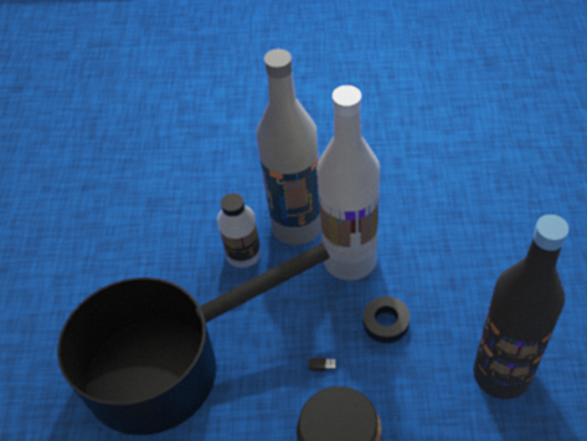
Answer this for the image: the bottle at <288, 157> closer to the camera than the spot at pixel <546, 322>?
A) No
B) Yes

A) No

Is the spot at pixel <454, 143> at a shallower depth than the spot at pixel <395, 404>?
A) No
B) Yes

A) No

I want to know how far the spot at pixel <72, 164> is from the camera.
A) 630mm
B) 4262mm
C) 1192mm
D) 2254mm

C) 1192mm

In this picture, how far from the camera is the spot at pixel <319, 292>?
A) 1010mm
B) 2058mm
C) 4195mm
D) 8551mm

A) 1010mm

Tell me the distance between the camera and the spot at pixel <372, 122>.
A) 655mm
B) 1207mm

B) 1207mm

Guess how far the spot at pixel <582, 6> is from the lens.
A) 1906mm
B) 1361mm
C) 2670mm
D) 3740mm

B) 1361mm

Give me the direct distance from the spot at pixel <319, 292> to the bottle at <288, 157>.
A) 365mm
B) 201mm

B) 201mm

